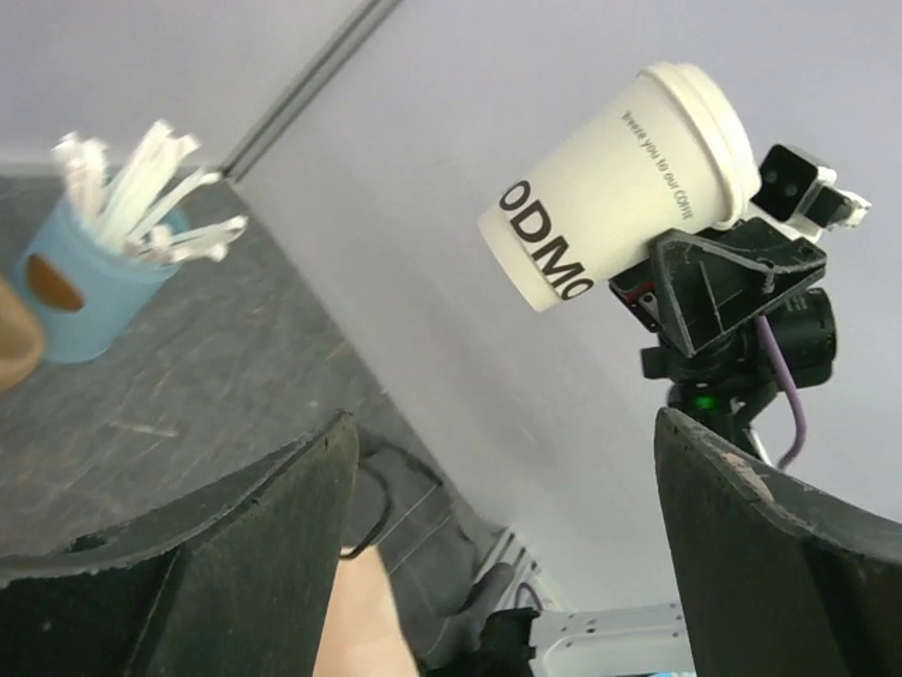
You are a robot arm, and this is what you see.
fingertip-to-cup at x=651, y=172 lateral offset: right by 7 centimetres
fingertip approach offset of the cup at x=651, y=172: 15 centimetres
